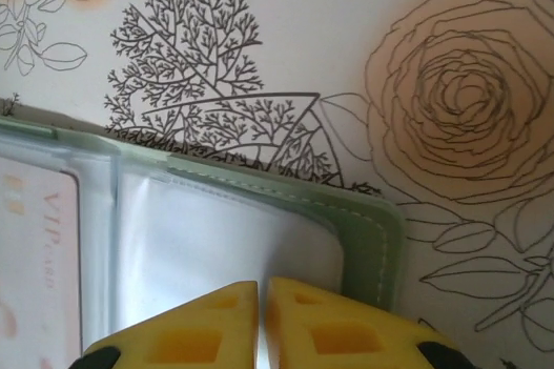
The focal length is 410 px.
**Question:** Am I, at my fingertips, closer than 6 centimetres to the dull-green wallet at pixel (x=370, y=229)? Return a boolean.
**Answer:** True

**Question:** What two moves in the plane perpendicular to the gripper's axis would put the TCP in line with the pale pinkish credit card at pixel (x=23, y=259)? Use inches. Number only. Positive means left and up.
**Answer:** 3.4, -1.0

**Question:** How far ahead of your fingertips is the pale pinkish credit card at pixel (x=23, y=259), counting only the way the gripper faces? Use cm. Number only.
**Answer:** 4.4

